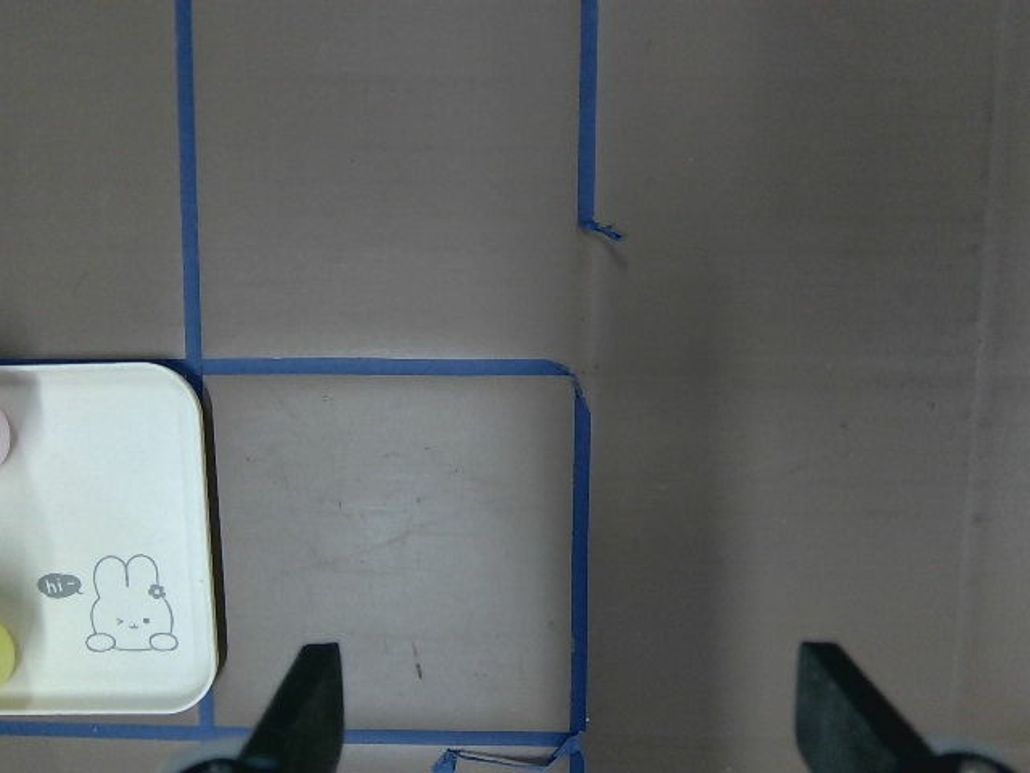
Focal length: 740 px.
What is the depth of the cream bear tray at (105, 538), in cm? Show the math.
Actual size ≈ 22.8 cm
Edge pixels: (108, 364), (108, 712)
Size in pixels = 712 − 364 = 348 px
Distance from the camera = focal length × actual size / size in pixels = 740 × 22.8 / 348 = 48.5 cm
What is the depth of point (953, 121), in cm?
43.8
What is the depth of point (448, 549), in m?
0.47
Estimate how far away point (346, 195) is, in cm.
44.8
